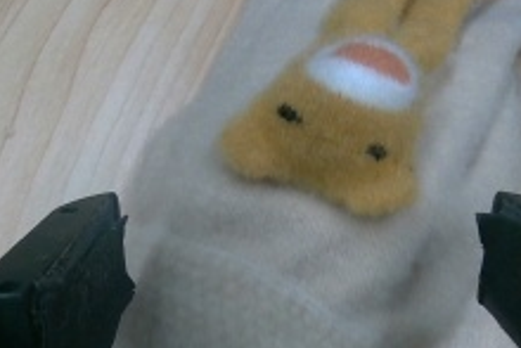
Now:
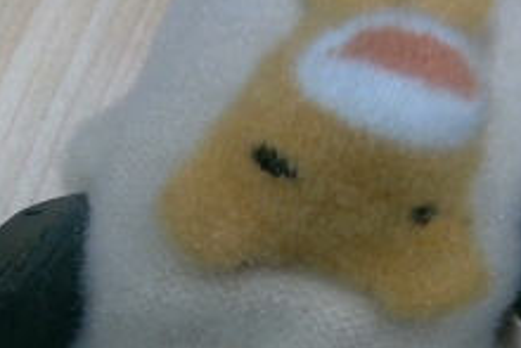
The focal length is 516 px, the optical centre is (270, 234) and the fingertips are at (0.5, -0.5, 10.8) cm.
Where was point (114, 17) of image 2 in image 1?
[192, 47]
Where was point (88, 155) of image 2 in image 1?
[171, 133]
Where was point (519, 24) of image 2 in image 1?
[472, 66]
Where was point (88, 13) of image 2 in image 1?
[173, 42]
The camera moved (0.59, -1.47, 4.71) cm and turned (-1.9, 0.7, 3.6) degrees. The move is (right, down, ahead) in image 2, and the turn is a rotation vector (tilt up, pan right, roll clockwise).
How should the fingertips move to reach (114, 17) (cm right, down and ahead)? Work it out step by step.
In image 1: (192, 47)
Lens distortion: small
With the camera's turn undone = (192, 47) rotated by (1.9, -0.7, -3.6) degrees = (172, 33)
Parallax in x = 172 − 114 = 58 px
Pixels from centre = 172 − 270 = -98 px
Depth = (focal length × move right − pixels from centre × move ahead) / parallax = (516 × 0.59 − (-98) × 4.71) / 58 = (304.44 − (-461.58)) / 58 = 766.02 / 58 = 13.2 cm
Right of the camera = (x − centre x) × depth / focal length = (114 − 270) × 13.2 / 516 = -4.0 cm
Down from the camera = (y − centre y) × depth / focal length = (17 − 234) × 13.2 / 516 = -5.6 cm
Offset = (right, down, depth) − fingertips = (-4.0, -5.6, 13.2) − (0.5, -0.5, 10.8) = (-4.5, -5.1, 2.4) cm
Between the fingers? no
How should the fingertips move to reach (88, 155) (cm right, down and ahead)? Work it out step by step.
In image 1: (171, 133)
Lens distortion: small
With the camera's turn undone = (171, 133) rotated by (1.9, -0.7, -3.6) degrees = (157, 122)
Parallax in x = 157 − 88 = 69 px
Pixels from centre = 157 − 270 = -113 px
Depth = (focal length × move right − pixels from centre × move ahead) / parallax = (516 × 0.59 − (-113) × 4.71) / 69 = (304.44 − (-532.23)) / 69 = 836.67 / 69 = 12.1 cm
Right of the camera = (x − centre x) × depth / focal length = (88 − 270) × 12.1 / 516 = -4.3 cm
Down from the camera = (y − centre y) × depth / focal length = (155 − 234) × 12.1 / 516 = -1.9 cm
Offset = (right, down, depth) − fingertips = (-4.3, -1.9, 12.1) − (0.5, -0.5, 10.8) = (-4.8, -1.4, 1.3) cm
Between the fingers? no
